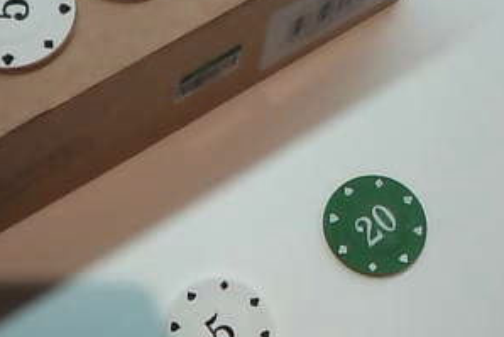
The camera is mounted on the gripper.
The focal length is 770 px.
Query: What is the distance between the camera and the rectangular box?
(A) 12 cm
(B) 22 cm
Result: B
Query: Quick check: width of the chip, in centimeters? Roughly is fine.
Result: 4 cm
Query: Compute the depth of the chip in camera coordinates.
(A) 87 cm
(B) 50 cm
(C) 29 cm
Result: C
